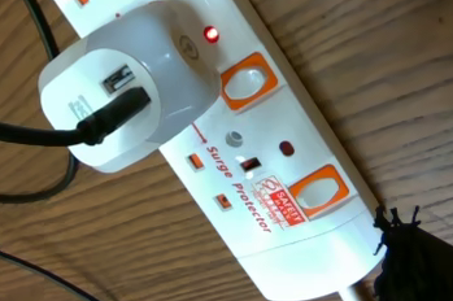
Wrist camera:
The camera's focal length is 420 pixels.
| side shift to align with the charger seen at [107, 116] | 1 inch to the left |
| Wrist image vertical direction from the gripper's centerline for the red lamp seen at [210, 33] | up |
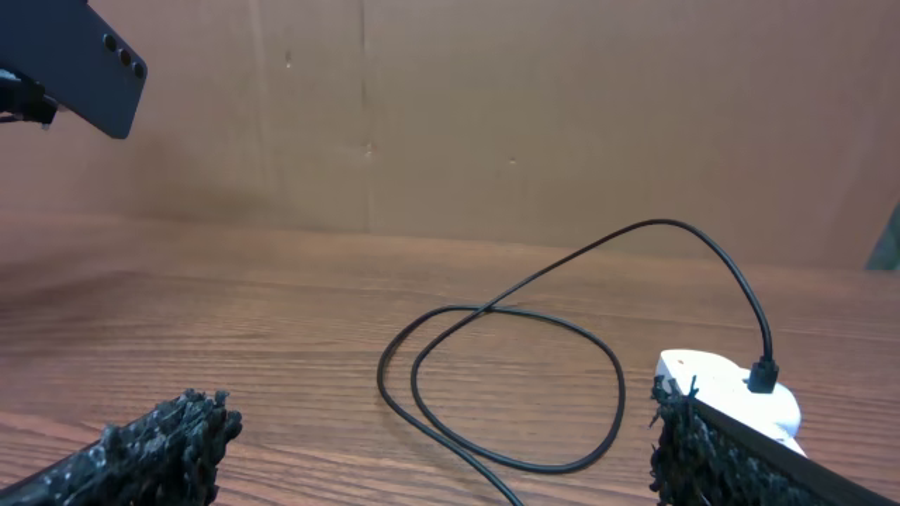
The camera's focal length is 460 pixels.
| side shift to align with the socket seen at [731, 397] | 7 inches to the right |
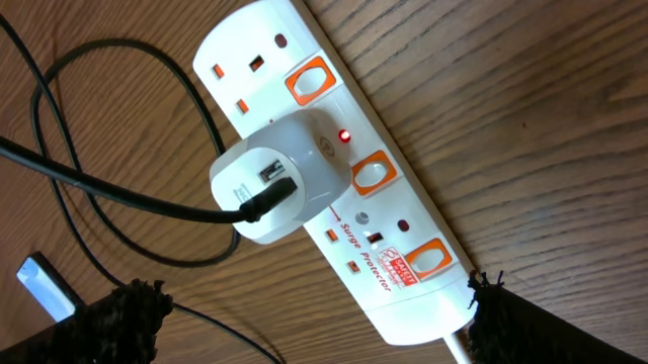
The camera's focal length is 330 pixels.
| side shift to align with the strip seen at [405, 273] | 2 inches to the right |
